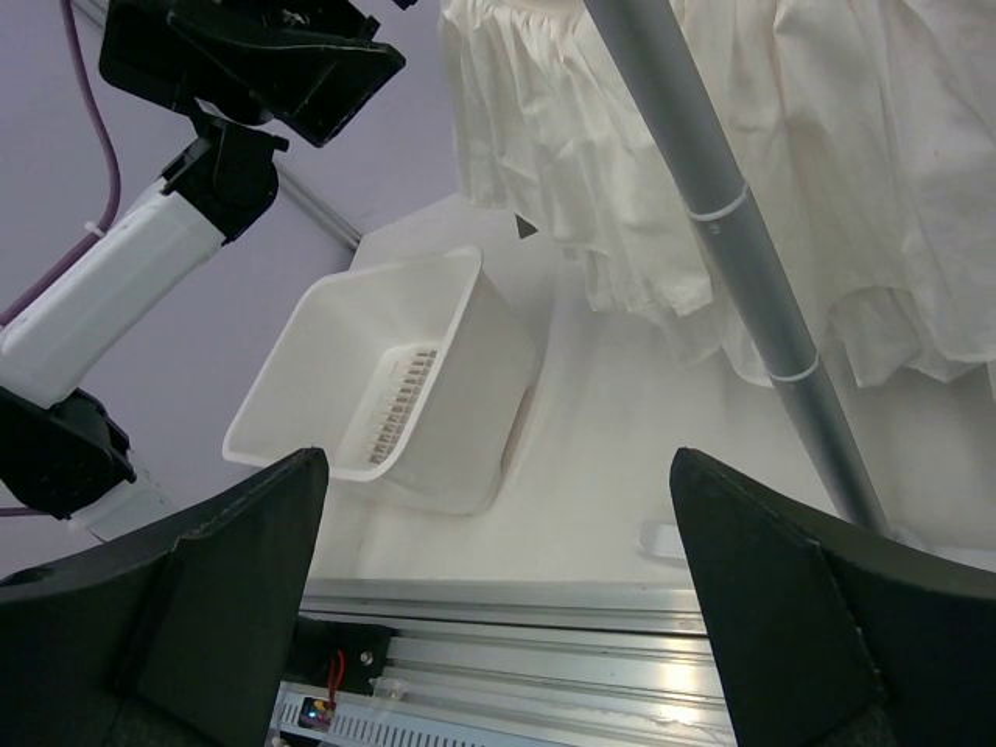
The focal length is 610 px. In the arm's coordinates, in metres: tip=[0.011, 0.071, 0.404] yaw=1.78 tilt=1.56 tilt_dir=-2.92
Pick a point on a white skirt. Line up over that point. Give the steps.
White skirt: pixel (856, 105)
Spot straight below the gripper: (847, 715)
Error right in the picture: about 0.121 m
Error up in the picture: about 0.151 m
Picture right, in the arm's axes = (cos(yaw), sin(yaw)) = (cos(1.78), sin(1.78)) = (-0.208, 0.978)
Picture up, in the arm's axes = (-sin(yaw), cos(yaw)) = (-0.978, -0.208)
Move = error right * picture right + error up * picture up = 0.121 * (-0.208, 0.978) + 0.151 * (-0.978, -0.208) = (-0.173, 0.087) m
New position = tip + move = (0.011, 0.071) + (-0.173, 0.087) = (-0.162, 0.158) m
Distance to move = sqrt((-0.173)^2 + 0.087^2) = 0.194 m
Lined up already (within 0.02 m)? 0.194 >= 0.02, so no
